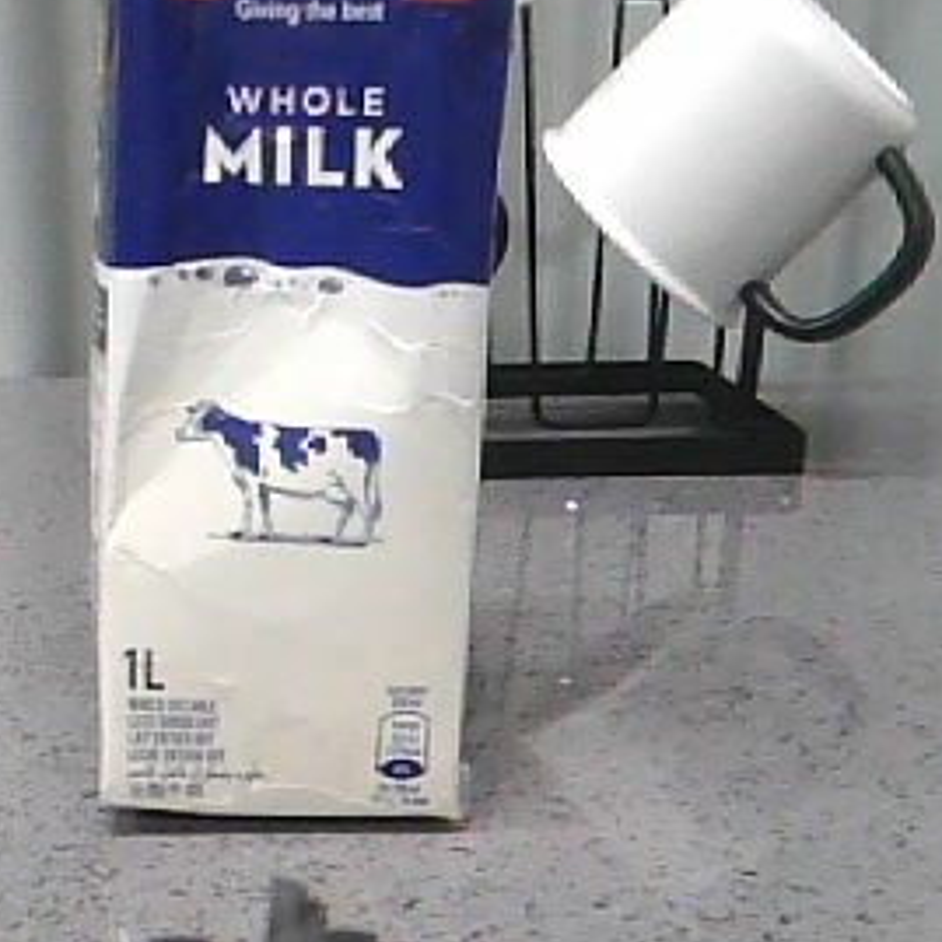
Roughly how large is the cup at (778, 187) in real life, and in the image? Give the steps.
Physical size ≈ 11.6 cm
Opposite edges: (637, 43), (890, 301)
Size in pixels = √((890 − 637)² + (301 − 43)²) = 361 px
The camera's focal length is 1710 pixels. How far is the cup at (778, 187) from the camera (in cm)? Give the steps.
Distance from the camera = focal length × physical size / size in pixels = 1710 × 11.6 / 361 = 54.9 cm
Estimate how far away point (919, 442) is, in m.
0.656
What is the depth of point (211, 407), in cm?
32.0
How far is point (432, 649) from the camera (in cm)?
33.6
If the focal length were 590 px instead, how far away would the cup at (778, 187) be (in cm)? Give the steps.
Distance from the camera = focal length × physical size / size in pixels = 590 × 11.6 / 361 = 19.0 cm
